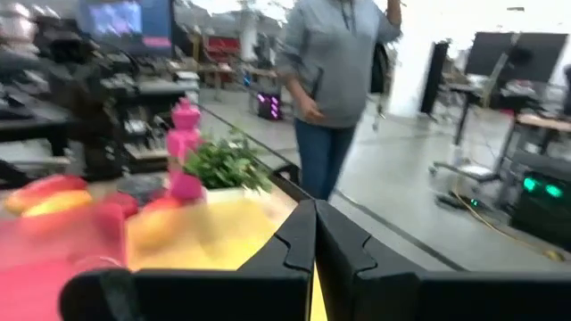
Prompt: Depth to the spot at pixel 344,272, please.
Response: Around 6.6 cm.

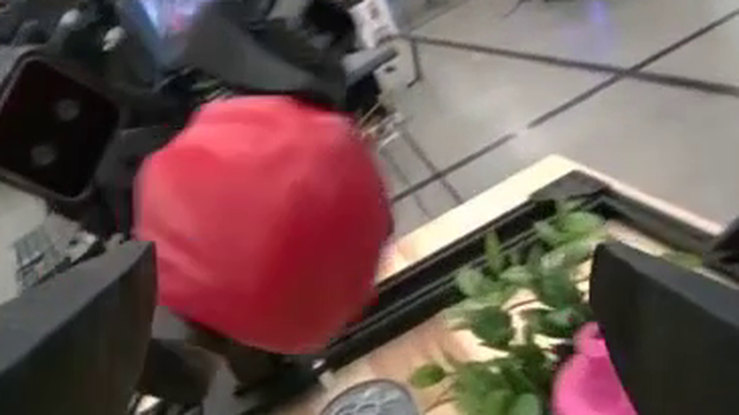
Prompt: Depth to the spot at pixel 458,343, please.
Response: Around 59.3 cm.

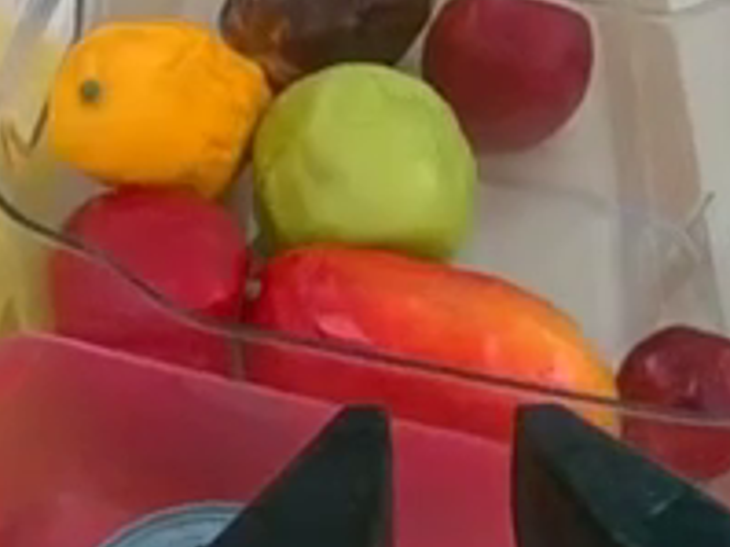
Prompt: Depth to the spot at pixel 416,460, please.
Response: Around 31.6 cm.

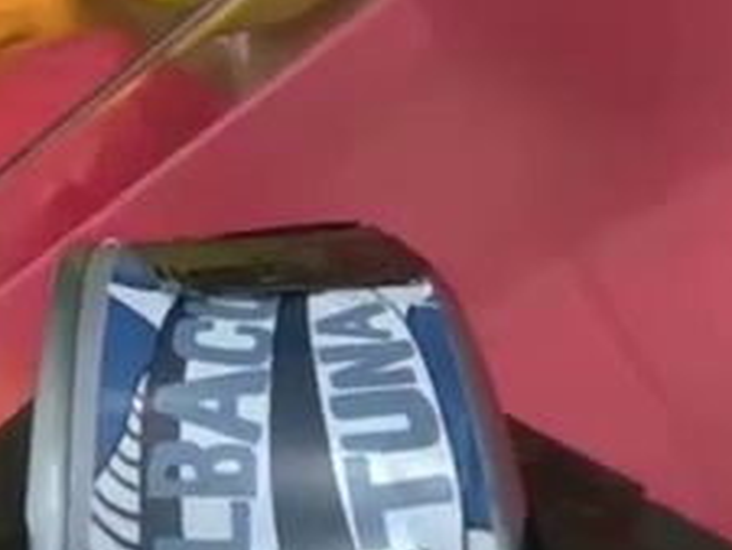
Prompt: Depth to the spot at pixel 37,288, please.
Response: Around 15.5 cm.

